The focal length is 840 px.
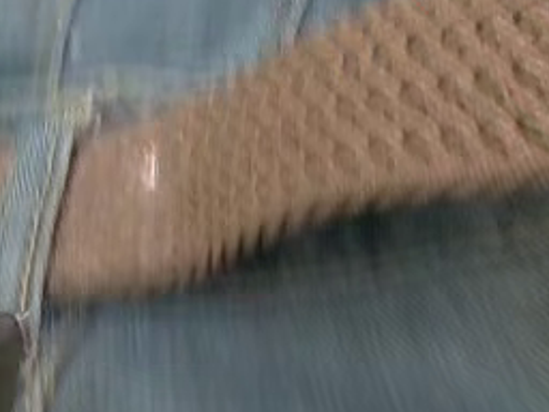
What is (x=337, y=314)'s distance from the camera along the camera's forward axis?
0.12 m

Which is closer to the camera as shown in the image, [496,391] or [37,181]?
[496,391]

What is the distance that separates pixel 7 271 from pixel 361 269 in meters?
0.08

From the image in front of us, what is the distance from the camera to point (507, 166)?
0.333ft

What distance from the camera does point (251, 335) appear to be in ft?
0.42

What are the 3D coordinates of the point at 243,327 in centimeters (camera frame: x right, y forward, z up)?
(-0.5, 13.0, -1.9)

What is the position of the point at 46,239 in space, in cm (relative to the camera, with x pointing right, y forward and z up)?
(-4.3, 16.1, -0.7)

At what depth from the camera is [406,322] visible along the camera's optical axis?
0.378 ft

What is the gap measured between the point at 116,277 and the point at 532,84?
7.7 cm

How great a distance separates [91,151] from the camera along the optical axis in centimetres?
16.3

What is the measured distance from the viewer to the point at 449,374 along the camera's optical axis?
0.11 meters

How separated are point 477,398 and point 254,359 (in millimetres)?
36

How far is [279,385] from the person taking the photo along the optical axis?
4.83 inches

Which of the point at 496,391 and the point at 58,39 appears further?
the point at 58,39

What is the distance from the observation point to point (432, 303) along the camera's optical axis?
113 millimetres

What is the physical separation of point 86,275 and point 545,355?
8.3 centimetres

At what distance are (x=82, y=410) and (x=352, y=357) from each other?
0.05 meters

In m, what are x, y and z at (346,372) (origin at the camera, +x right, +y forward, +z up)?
(0.010, 0.118, -0.024)

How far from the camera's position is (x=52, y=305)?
0.15m
